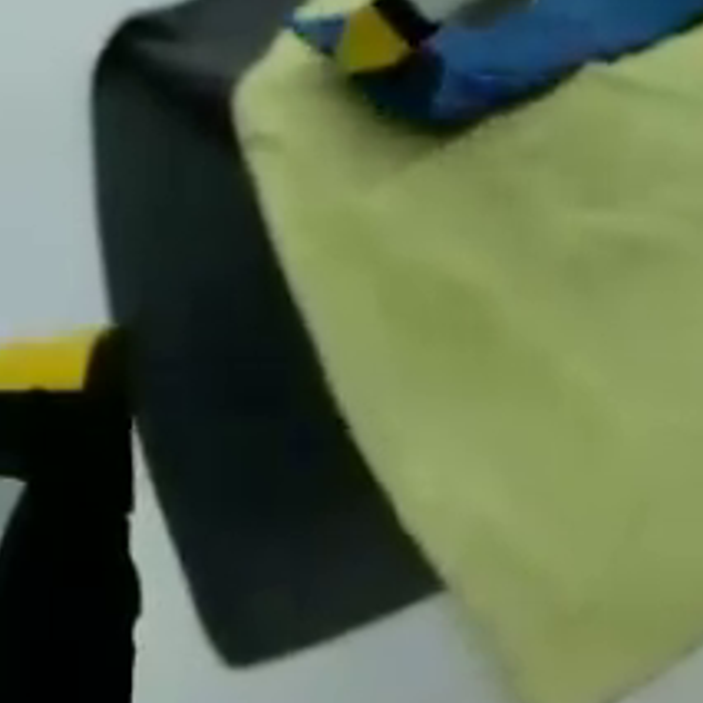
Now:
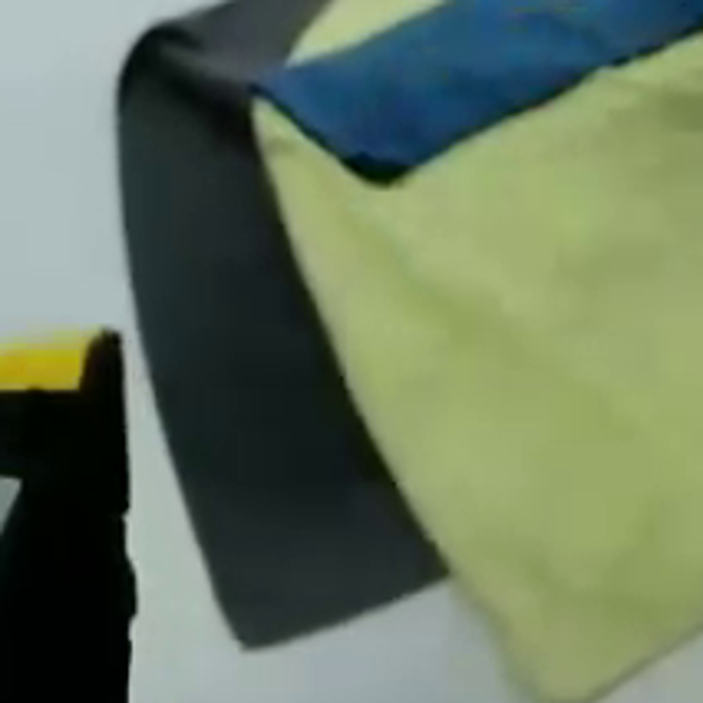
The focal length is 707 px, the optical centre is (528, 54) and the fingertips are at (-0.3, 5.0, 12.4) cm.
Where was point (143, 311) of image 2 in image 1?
[119, 312]
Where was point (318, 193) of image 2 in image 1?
[300, 190]
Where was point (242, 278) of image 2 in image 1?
[222, 278]
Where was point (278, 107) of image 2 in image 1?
[258, 101]
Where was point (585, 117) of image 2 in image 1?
[572, 114]
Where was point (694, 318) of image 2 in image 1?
[686, 320]
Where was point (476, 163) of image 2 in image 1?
[462, 160]
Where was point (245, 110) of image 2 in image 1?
[225, 105]
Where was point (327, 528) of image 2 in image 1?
[314, 539]
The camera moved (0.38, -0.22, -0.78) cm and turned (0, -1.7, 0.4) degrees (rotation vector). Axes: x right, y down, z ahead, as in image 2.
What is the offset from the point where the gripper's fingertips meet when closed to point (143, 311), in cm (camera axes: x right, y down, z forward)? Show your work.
Match in image 1: (119, 312)
Lens distortion: too large to triangulate
Depth ≈ 23.4 cm
Right of the camera ≈ -15.1 cm
Down from the camera ≈ 10.1 cm
From the fingertips = (right, down, depth) − fingertips = (-15.1, 10.1, 23.4) − (-0.3, 5.0, 12.4) = (-14.8, 5.1, 11.0) cm
Between the fingers? no
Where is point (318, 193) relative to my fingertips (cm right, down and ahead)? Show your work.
Match in image 1: (300, 190)
Lens distortion: small
Corrected for the turn = (300, 190) rotated by (0, 1.7, -0.4) degrees = (324, 190)
Shift in x = 324 − 318 = 6 px, too small to triangulate
Depth ≈ 28.6 cm
Right of the camera ≈ -8.9 cm
Down from the camera ≈ 5.9 cm
From the fingertips = (right, down, depth) − fingertips = (-8.9, 5.9, 28.6) − (-0.3, 5.0, 12.4) = (-8.6, 0.9, 16.2) cm
Between the fingers? no
